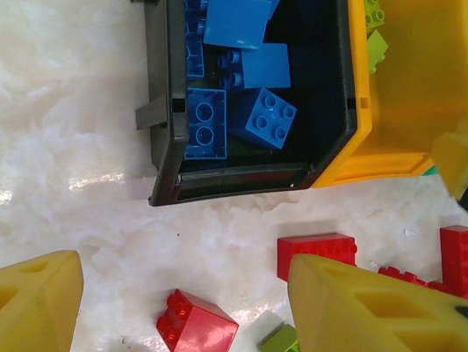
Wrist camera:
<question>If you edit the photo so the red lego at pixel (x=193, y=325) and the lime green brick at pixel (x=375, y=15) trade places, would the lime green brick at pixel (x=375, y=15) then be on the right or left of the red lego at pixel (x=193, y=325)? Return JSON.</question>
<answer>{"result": "left"}</answer>
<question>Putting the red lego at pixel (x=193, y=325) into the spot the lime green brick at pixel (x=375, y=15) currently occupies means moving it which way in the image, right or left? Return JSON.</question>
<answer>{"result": "right"}</answer>
